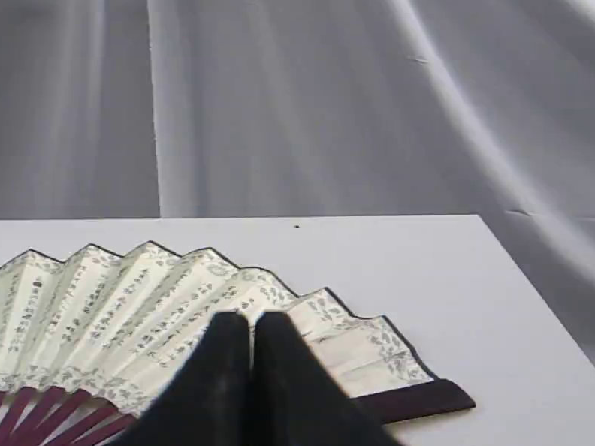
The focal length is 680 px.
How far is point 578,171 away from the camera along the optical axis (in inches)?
60.43

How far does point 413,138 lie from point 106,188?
672 millimetres

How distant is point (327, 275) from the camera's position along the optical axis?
598 mm

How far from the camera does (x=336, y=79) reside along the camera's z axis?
141.2 centimetres

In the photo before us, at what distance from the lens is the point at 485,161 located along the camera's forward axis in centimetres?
148.8

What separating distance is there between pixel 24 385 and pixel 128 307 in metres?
0.109

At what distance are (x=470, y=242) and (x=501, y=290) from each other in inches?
3.47

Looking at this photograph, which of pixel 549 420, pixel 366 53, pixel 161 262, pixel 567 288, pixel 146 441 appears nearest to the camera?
pixel 146 441

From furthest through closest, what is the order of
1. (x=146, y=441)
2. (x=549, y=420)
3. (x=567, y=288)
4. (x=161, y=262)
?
(x=567, y=288) > (x=161, y=262) > (x=549, y=420) > (x=146, y=441)

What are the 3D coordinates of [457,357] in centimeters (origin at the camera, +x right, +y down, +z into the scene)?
(11.2, 9.4, 49.6)

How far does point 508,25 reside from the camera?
4.614ft

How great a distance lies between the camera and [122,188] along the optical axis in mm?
1468

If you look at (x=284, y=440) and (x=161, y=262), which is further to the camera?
(x=161, y=262)

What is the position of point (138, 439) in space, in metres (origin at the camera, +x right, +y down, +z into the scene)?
(-0.017, 0.023, 0.074)

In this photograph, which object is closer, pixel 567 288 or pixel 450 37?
pixel 450 37

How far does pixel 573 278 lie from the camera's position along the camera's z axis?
1616 mm

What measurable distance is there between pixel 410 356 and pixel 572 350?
0.116 metres

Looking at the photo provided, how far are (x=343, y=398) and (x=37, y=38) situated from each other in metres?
1.445

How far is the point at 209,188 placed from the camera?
4.849 ft

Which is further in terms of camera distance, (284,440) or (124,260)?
(124,260)

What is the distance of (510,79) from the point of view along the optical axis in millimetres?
1446

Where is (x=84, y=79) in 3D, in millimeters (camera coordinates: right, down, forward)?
(-446, -300, 1392)

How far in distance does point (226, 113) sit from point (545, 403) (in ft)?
3.536
